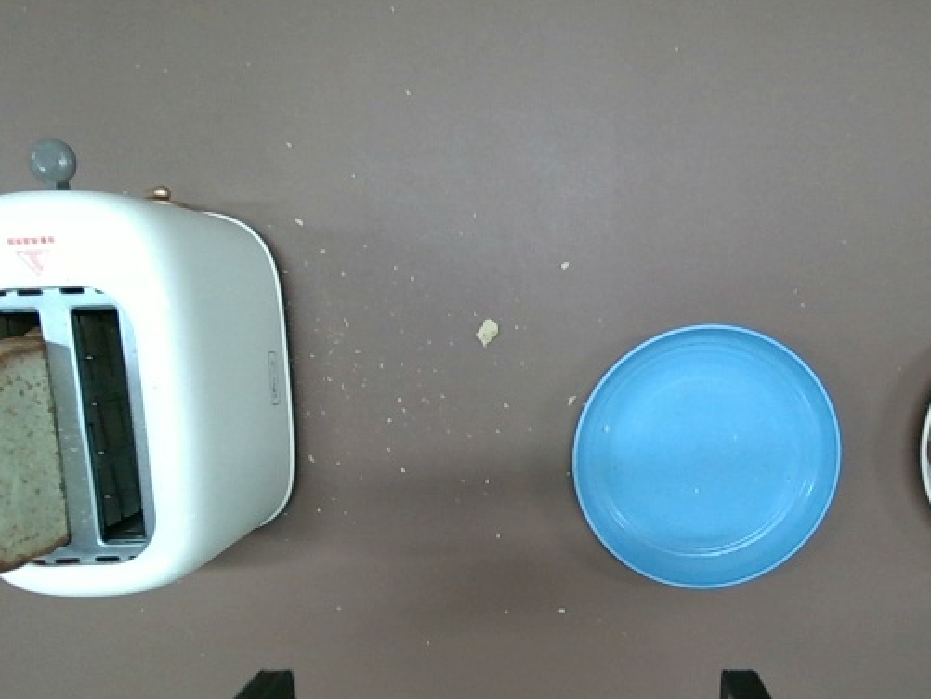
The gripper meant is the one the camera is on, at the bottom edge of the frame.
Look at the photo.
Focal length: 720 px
Q: Up or down, and how much, to bring the fingers in line with the white rounded toaster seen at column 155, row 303 in the wrist camera picture in centimetres?
A: Up by 10.1 centimetres.
Q: Figure out the distance from the fingertips to the slice seen at column 12, row 502. Give it in centimetres.
A: 31.6 centimetres.
Q: If I'm looking through this camera, how far away is the white rounded toaster in centimetres?
A: 37.3 centimetres.
Q: Work out where to send the fingers, relative to themselves, to reach the blue plate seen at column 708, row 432. Give it in centimetres.
A: Right by 12.5 centimetres, up by 1.4 centimetres, forward by 38.4 centimetres.
Q: To get my fingers lined up with the white rounded toaster, which way and how far do I move sideways in centimetres?
A: Left by 20.0 centimetres.
